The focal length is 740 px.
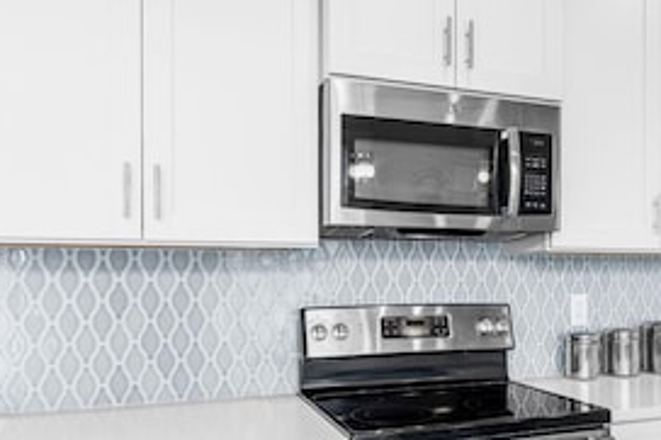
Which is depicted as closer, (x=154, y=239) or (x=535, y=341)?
(x=154, y=239)

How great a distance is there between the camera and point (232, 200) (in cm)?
203

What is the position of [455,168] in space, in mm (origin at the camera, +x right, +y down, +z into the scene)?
(373, -146, 2151)

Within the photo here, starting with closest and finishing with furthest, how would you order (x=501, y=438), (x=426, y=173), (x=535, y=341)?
(x=501, y=438) → (x=426, y=173) → (x=535, y=341)

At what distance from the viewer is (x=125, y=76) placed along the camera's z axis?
1.97 meters

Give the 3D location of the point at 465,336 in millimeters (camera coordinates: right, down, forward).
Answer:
(463, 399, 2444)

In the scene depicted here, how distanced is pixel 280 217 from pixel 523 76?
0.85m

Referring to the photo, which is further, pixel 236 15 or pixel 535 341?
pixel 535 341

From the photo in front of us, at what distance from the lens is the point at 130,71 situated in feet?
6.49

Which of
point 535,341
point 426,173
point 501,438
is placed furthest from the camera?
point 535,341

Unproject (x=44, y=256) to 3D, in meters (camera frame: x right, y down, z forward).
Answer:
(-0.78, 0.11, 2.20)

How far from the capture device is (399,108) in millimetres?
2092

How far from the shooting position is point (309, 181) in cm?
208

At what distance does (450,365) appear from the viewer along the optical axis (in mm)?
2443

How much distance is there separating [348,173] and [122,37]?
0.65m

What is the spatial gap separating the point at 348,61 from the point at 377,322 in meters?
0.82

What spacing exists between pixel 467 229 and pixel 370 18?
66cm

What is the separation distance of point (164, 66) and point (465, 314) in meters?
1.21

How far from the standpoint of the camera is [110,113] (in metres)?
1.96

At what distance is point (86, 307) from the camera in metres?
2.21

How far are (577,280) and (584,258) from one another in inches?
3.5

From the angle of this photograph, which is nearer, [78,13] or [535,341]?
[78,13]

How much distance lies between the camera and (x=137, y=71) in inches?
78.0
